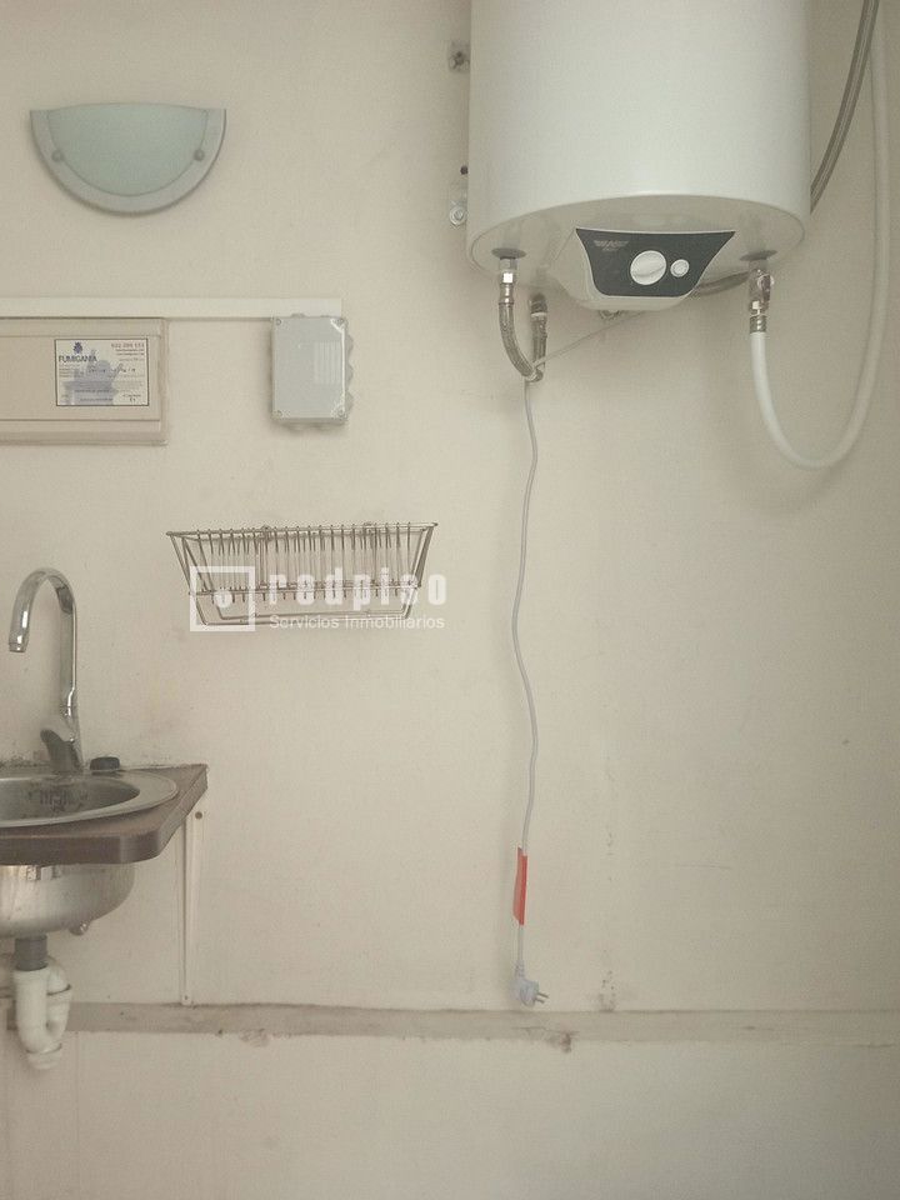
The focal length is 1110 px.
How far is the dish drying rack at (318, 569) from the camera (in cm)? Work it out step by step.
Endpoints: (183, 578), (426, 568)
True size: about 35.2 cm
Size in the image = sqrt((426 - 183)^2 + (578 - 568)^2) = 243 px
Depth = focal length * true size / size in the image = 1110 * 35.2 / 243 = 160.8 cm
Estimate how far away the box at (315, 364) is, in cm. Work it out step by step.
Endpoints: (310, 315), (310, 426)
True size: about 17.0 cm
Size in the image = 426 - 315 = 111 px
Depth = focal length * true size / size in the image = 1110 * 17.0 / 111 = 170.0 cm
